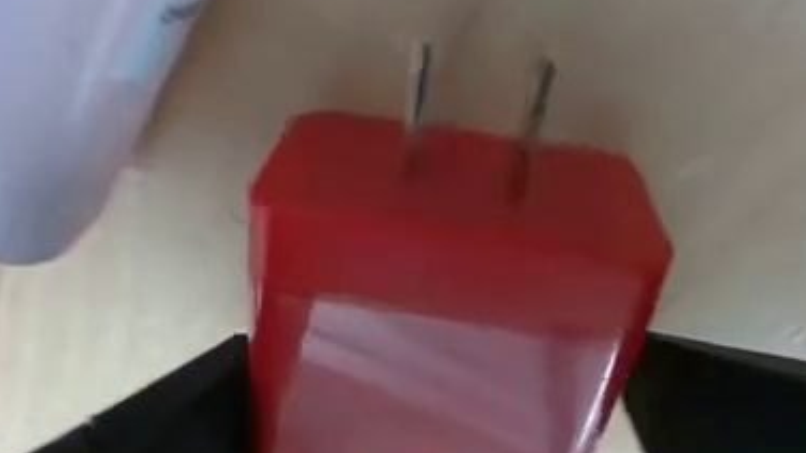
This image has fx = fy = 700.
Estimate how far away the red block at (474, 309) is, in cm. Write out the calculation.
True span ≈ 4.5 cm
Opposite edges: (250, 271), (641, 338)
Span in the image = √((641 − 250)² + (338 − 271)²) = 397 px
Depth = focal length × true span ÷ span in the image = 700 × 4.5 ÷ 397 = 7.9 cm
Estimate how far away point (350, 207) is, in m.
0.078
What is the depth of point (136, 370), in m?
0.122
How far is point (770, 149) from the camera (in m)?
0.087
